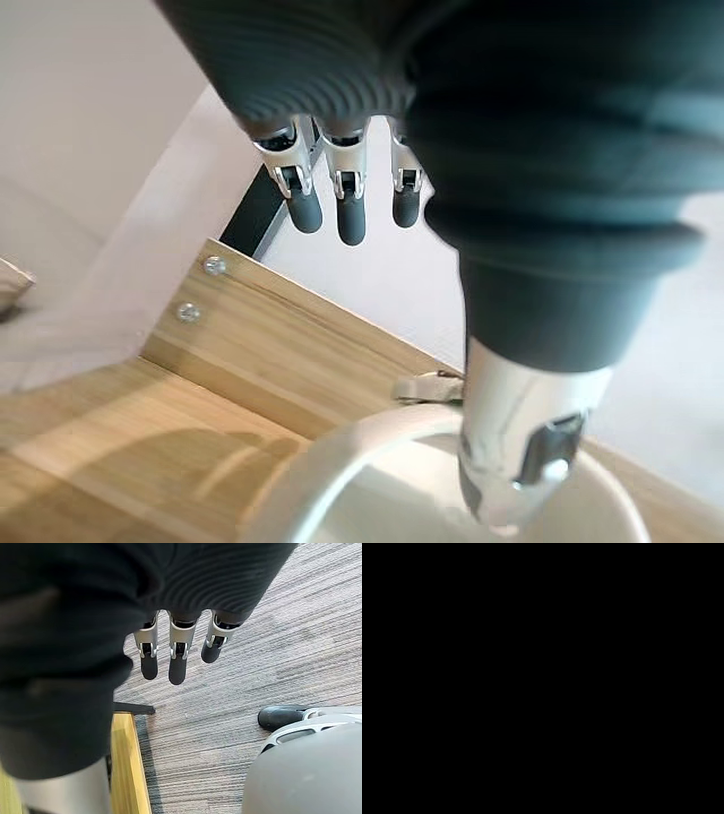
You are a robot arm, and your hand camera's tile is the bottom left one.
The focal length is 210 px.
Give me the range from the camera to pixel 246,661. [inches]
22.6in.
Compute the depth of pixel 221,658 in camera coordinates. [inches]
23.6in.
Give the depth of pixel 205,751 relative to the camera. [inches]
22.9in.
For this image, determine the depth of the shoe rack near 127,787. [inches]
20.8in.
